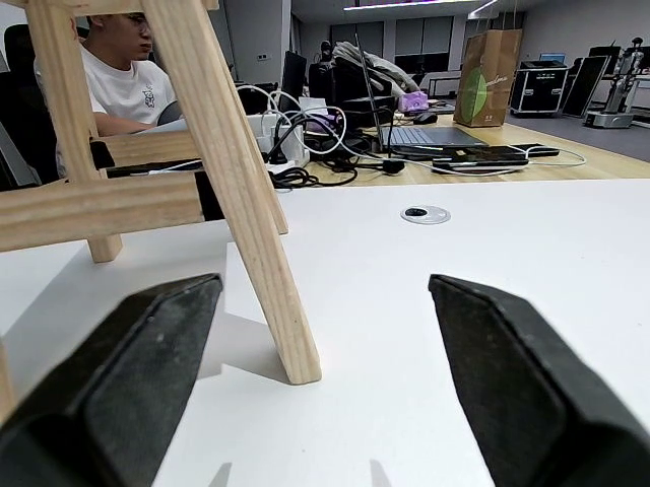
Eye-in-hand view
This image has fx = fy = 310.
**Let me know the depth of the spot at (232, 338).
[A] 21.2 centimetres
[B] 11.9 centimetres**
[A] 21.2 centimetres

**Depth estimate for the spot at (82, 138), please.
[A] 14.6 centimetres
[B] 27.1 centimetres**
[B] 27.1 centimetres

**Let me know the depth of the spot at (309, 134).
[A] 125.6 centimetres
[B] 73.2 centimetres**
[B] 73.2 centimetres

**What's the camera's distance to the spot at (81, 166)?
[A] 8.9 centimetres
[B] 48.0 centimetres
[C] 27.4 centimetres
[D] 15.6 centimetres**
[C] 27.4 centimetres

